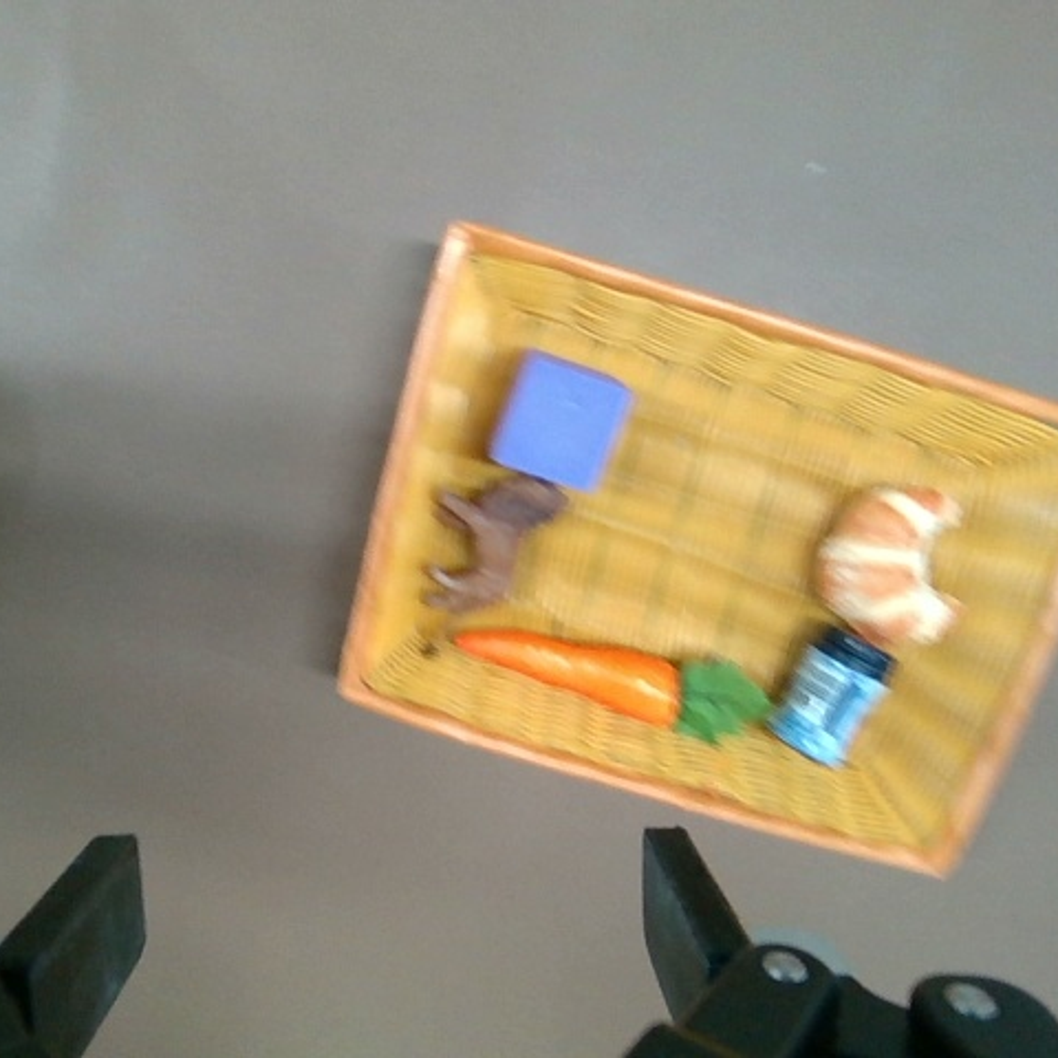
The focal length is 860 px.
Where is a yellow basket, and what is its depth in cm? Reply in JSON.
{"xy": [768, 417], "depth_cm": 52.6}
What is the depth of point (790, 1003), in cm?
9.7
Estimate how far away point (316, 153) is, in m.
0.518
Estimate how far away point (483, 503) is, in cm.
51.9
